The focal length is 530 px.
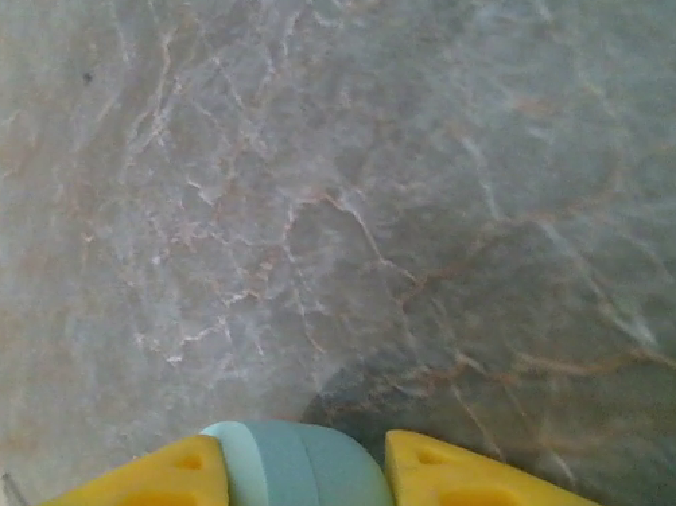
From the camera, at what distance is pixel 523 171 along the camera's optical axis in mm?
68

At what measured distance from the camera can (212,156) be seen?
0.122 m

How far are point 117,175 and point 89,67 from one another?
0.037 metres

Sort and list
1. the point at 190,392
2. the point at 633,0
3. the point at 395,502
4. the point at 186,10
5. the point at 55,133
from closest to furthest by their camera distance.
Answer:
the point at 633,0 → the point at 395,502 → the point at 186,10 → the point at 190,392 → the point at 55,133

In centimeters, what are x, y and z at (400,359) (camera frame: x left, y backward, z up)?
(-1.1, -9.0, -1.8)

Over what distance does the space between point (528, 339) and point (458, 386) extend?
0.015 m

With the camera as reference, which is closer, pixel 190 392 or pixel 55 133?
pixel 190 392

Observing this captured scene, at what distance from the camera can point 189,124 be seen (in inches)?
5.02

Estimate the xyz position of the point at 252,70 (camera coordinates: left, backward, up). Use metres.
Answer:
(0.017, -0.105, 0.036)

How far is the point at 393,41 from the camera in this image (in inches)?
3.09

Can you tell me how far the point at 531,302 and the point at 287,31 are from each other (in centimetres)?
6.3

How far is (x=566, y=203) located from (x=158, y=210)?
0.116 metres

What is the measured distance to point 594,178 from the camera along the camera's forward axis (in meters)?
0.062

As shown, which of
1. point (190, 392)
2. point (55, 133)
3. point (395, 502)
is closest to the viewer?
point (395, 502)

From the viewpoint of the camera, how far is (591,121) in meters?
0.061

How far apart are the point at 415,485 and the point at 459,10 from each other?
6.4 cm

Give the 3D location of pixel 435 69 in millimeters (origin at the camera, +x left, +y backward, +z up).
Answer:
(-14, -74, 26)

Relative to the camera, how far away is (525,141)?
0.219ft

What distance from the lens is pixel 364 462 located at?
8.3 centimetres

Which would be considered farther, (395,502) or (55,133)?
(55,133)

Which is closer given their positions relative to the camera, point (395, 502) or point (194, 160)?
point (395, 502)

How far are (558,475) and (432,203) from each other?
41 millimetres

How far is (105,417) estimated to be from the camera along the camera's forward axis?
23.0 cm
